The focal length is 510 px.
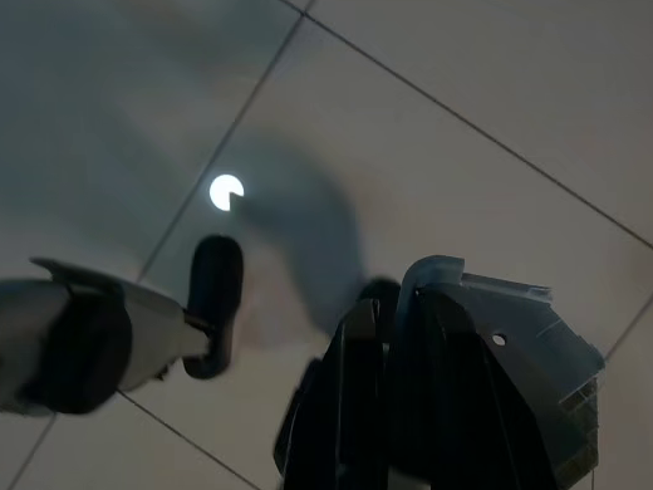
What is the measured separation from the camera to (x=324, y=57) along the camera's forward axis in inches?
26.48

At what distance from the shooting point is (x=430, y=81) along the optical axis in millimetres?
656

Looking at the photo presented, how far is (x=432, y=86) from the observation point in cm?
65.5

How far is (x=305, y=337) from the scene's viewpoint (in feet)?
2.264

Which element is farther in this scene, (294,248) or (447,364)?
(294,248)

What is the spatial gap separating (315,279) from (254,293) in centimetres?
8.7

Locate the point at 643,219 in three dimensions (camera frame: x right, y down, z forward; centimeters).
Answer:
(41.2, -3.3, 63.1)

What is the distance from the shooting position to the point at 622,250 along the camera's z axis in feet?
2.085

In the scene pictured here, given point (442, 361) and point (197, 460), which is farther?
point (197, 460)

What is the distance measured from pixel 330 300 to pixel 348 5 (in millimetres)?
394

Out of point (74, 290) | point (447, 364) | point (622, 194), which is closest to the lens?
point (447, 364)

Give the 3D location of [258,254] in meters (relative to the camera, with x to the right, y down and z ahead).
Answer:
(-0.092, 0.012, 0.695)

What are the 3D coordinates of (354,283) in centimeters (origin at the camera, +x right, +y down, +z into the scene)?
(3.9, 5.0, 67.7)

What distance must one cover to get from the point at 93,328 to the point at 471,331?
1.038ft

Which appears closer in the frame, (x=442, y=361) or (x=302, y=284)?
(x=442, y=361)

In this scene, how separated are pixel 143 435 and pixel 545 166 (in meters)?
0.662

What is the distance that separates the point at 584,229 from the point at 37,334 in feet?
2.000

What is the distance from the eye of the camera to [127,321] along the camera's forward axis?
1.253 feet

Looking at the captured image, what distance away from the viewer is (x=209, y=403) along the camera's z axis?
0.714 metres

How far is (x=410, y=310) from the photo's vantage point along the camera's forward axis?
109 mm

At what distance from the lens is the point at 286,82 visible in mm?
681

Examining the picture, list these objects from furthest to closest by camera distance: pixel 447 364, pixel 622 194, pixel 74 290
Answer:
pixel 622 194
pixel 74 290
pixel 447 364

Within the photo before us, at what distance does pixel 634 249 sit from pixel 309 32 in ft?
1.691
